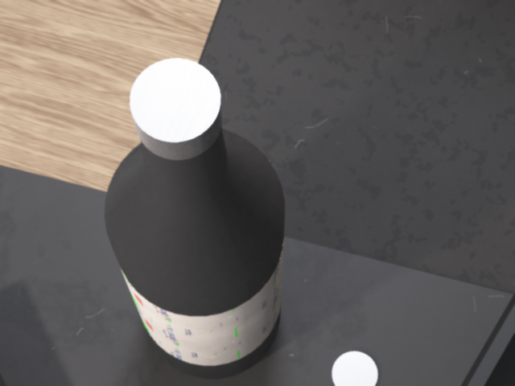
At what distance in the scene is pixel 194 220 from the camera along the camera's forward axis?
0.471 metres

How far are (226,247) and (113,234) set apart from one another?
5.2cm

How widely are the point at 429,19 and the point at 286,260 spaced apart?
177mm

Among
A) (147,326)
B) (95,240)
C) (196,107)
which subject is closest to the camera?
(196,107)

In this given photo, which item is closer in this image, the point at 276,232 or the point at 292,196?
the point at 276,232

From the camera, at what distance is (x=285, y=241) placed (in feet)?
2.319

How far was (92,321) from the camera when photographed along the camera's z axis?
0.692m

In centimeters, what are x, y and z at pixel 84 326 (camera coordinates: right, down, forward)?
(-9.7, 7.5, 69.2)

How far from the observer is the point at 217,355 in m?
0.620

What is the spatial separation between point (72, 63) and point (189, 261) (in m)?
1.167

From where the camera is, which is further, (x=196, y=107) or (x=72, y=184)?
(x=72, y=184)

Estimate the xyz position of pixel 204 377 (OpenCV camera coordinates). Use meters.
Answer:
(-0.029, 0.101, 0.677)

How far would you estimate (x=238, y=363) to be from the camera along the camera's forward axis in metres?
0.654

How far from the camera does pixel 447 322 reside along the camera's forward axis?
2.266 ft

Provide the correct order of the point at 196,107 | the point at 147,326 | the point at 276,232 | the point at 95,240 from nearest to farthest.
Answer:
the point at 196,107
the point at 276,232
the point at 147,326
the point at 95,240

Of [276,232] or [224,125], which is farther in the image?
[224,125]

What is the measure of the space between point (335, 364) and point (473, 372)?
89 millimetres

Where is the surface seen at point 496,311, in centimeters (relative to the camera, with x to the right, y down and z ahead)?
(13.4, 6.7, 69.2)

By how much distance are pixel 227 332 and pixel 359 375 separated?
128 millimetres

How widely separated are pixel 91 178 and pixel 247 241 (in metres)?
1.093

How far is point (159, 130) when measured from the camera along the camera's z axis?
40.5 cm

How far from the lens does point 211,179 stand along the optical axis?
449 millimetres

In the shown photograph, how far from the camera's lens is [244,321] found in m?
0.572
